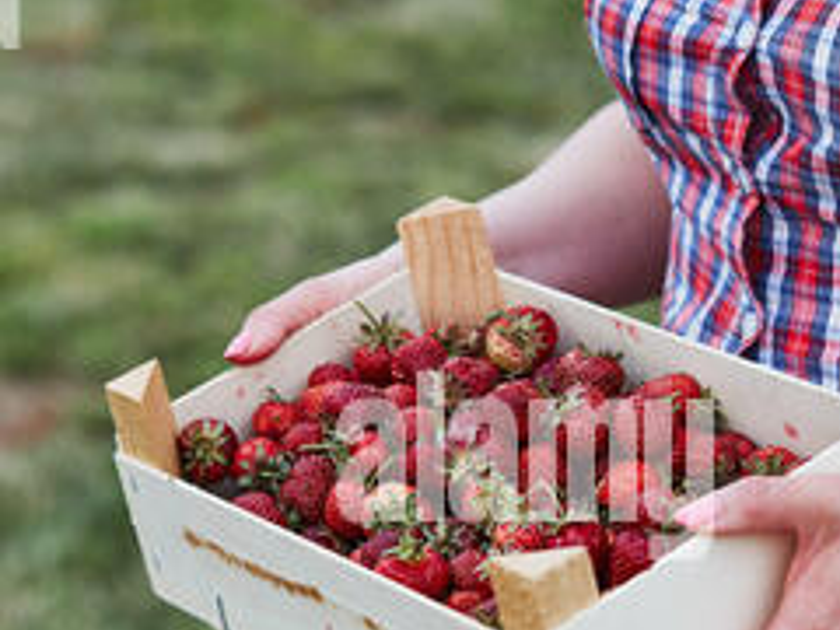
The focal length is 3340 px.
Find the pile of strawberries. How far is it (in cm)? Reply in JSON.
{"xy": [474, 453], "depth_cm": 146.1}
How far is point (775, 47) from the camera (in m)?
1.394
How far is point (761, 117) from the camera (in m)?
1.426
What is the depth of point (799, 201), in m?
1.421
